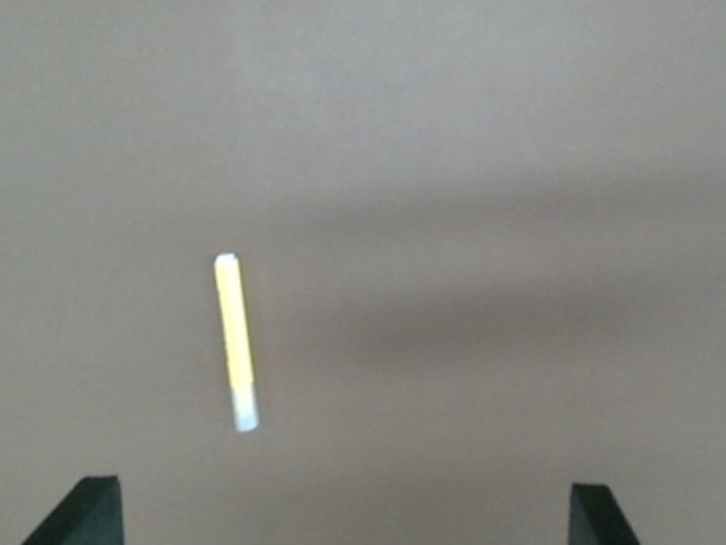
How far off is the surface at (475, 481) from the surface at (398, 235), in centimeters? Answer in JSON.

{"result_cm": 19.6}

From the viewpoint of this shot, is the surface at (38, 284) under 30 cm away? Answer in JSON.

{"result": false}

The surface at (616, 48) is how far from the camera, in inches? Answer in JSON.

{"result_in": 20.1}

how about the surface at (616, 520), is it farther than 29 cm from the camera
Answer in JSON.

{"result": false}

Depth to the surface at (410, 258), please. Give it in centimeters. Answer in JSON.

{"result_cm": 55.2}

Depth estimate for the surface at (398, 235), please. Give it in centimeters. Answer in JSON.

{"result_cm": 54.9}

